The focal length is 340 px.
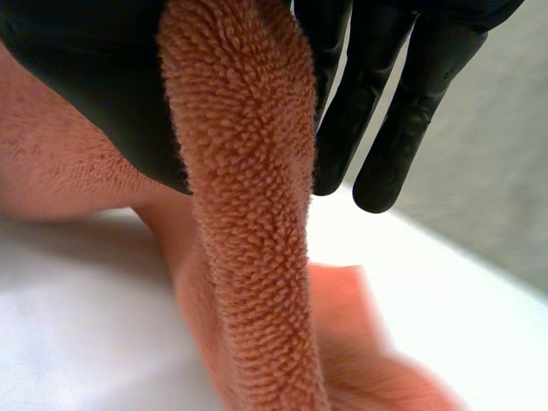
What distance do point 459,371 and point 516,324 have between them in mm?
159

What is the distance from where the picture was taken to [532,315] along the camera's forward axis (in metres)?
0.38

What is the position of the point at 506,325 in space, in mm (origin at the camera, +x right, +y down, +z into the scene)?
(233, 122, 330)

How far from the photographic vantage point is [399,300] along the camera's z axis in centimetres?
29.9

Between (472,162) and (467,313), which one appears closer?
(467,313)

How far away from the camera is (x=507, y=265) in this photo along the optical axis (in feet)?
1.58

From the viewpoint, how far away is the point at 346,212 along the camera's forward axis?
0.48 metres

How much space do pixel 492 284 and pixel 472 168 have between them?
17.9 cm

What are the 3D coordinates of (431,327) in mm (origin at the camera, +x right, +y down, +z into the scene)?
(132, 103, 276)

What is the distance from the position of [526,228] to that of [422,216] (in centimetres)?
14.3

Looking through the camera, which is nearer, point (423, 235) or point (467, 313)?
point (467, 313)

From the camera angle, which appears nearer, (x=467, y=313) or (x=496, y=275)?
(x=467, y=313)

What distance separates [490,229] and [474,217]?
0.03 meters

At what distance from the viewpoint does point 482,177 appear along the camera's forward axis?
50.2 cm

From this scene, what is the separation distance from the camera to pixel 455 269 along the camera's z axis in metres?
0.43

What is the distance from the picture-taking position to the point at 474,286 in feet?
1.31

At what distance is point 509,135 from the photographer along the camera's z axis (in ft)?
1.56

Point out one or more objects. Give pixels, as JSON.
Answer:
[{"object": "towel", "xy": [249, 223]}]
